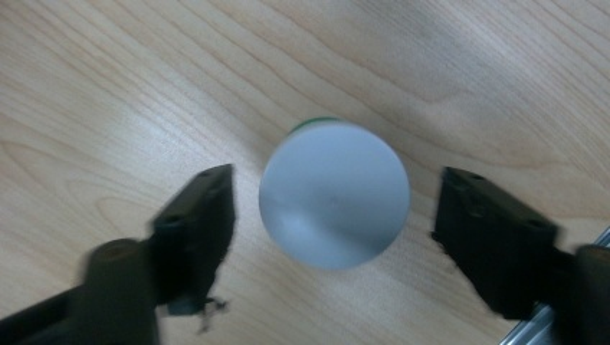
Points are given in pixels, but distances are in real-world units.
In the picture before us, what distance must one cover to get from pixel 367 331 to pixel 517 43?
144mm

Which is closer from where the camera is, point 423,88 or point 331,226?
point 331,226

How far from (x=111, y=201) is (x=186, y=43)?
0.254 feet

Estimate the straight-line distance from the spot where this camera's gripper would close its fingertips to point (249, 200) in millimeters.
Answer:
44

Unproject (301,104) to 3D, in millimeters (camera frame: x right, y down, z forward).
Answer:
(-1, -28, 131)

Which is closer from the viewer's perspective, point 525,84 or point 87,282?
point 87,282

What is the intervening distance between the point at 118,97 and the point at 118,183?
3.8 cm

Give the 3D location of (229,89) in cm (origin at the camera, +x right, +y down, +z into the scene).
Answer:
(-3.1, -3.4, 13.0)

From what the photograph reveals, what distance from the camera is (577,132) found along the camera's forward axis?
0.133m

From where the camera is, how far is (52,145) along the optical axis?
135 millimetres

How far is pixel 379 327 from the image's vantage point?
153mm

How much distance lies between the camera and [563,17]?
12.3 centimetres

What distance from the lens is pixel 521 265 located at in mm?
66

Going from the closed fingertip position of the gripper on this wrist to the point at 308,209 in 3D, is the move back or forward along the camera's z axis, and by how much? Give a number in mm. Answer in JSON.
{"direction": "back", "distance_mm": 29}

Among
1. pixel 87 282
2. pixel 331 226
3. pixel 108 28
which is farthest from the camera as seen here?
pixel 108 28

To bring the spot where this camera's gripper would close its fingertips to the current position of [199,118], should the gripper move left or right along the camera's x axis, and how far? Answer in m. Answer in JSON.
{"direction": "left", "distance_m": 0.053}

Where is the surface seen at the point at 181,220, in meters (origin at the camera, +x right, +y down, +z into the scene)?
(-0.026, 0.010, 0.067)

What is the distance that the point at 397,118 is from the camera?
13.2 centimetres

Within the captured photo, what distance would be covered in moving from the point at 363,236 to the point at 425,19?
0.093 m

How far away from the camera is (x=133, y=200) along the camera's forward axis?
0.140 meters

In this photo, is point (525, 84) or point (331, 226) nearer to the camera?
point (331, 226)

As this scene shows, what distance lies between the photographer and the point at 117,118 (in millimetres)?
132

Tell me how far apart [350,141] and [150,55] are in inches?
3.81

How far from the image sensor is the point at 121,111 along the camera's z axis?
0.132 metres

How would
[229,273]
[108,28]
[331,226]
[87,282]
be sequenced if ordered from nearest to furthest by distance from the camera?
[87,282] → [331,226] → [108,28] → [229,273]

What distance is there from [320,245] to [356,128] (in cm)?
3.3

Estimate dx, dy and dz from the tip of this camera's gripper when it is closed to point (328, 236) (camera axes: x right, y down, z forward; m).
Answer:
(-0.002, 0.011, -0.027)
